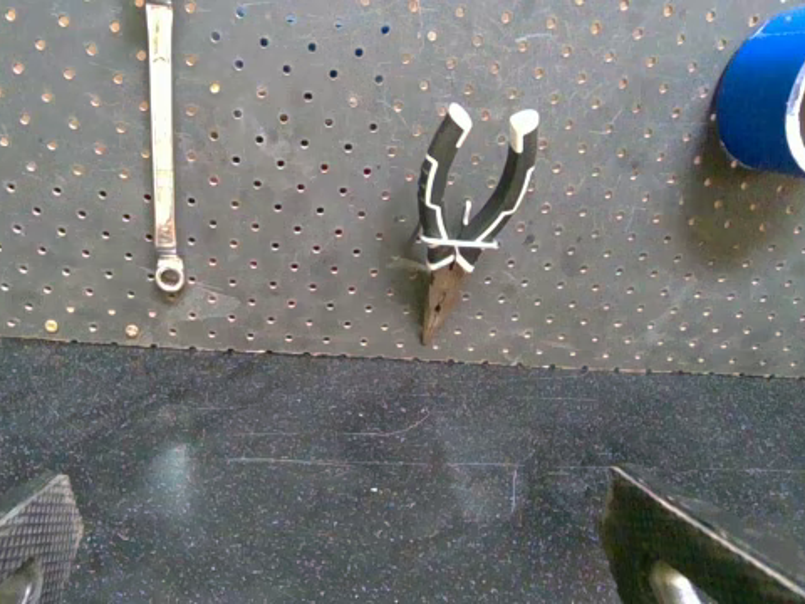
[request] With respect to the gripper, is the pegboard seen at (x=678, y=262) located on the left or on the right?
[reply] right
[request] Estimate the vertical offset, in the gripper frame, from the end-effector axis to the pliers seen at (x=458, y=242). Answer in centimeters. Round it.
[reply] 4 centimeters down
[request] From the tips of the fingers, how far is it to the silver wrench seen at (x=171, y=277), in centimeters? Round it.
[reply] about 28 centimeters
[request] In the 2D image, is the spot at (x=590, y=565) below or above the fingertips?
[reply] below
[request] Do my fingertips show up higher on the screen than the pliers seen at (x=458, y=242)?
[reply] no
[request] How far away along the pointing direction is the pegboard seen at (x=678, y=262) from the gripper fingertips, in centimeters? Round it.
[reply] about 29 centimeters
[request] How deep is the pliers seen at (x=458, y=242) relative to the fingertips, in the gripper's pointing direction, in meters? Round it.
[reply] about 0.23 meters
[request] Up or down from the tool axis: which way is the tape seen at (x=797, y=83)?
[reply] up
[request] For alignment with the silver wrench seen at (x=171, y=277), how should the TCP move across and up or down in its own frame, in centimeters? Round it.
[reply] 12 centimeters to the left; 7 centimeters down
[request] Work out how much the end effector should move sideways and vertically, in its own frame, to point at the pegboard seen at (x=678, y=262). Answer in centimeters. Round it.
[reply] 22 centimeters to the right; 7 centimeters down
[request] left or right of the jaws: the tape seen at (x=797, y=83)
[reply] right
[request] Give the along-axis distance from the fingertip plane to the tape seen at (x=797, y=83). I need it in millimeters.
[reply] about 246 millimeters
